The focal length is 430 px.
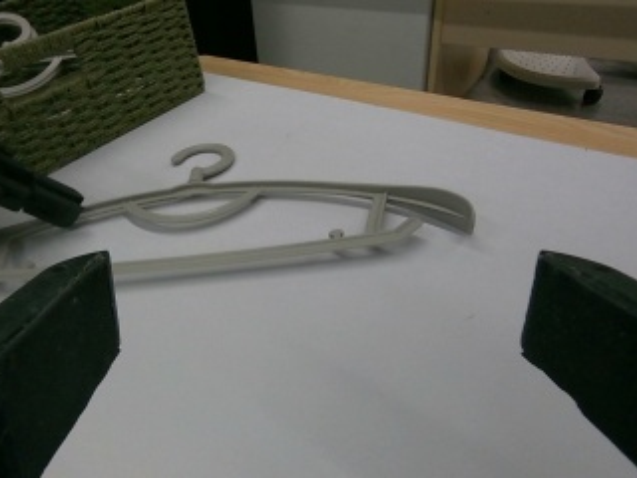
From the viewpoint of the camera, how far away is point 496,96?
177.6 centimetres

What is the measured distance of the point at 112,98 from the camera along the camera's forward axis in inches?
17.71

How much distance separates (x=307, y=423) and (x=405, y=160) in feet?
0.826

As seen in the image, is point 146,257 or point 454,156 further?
point 454,156

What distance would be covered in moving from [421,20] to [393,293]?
4.453ft

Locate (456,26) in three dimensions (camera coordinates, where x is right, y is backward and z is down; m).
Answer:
(0.426, -1.380, -0.659)

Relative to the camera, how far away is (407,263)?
0.298m

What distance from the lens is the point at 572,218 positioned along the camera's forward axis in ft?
1.053

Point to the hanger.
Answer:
(277, 188)

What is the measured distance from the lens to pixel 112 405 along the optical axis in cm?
22.9

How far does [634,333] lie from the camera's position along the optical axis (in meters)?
0.073

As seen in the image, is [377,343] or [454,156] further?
[454,156]

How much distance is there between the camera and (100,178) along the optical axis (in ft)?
1.337

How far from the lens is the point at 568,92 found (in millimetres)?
1742

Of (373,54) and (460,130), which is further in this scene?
(373,54)

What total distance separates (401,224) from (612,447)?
176 mm

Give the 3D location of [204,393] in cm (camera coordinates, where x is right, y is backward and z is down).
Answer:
(-6.3, -23.2, 8.5)

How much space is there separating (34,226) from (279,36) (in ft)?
5.041
